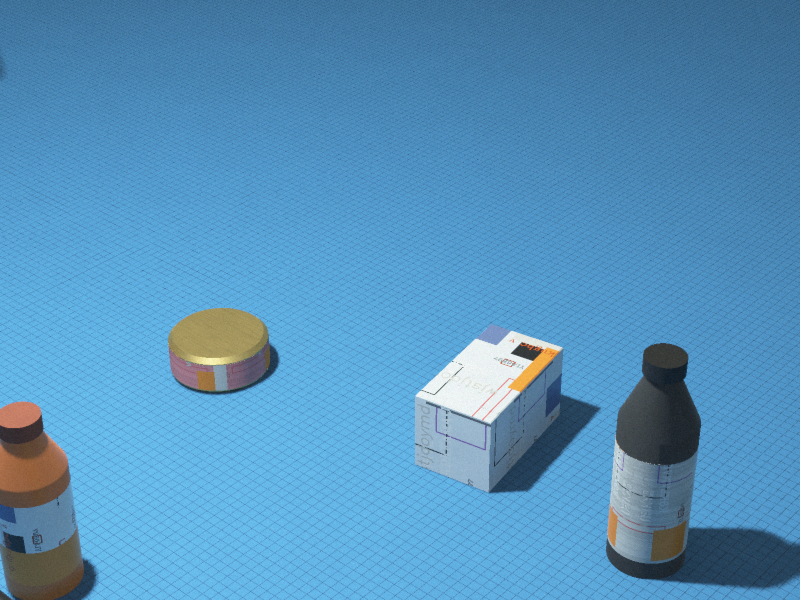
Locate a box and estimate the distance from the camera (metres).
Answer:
(488, 407), 1.183 metres

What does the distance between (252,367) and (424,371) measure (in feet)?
0.481

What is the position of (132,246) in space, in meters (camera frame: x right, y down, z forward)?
(-0.259, -0.052, 1.521)

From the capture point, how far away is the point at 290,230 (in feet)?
5.074

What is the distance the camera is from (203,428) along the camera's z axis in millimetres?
1274

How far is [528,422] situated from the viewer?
1232 mm

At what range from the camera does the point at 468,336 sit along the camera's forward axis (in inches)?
54.57

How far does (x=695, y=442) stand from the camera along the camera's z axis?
3.510ft

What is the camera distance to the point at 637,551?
3.640 ft

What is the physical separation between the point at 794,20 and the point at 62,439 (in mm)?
1161

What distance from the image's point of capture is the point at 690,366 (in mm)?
1345

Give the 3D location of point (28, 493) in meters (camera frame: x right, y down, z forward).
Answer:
(-0.249, 0.130, 1.053)

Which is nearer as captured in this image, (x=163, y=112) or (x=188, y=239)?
(x=188, y=239)

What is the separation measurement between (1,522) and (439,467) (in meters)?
0.336

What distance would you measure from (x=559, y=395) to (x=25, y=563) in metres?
0.443

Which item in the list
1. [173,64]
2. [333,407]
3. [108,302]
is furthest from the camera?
[173,64]

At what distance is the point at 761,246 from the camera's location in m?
1.516
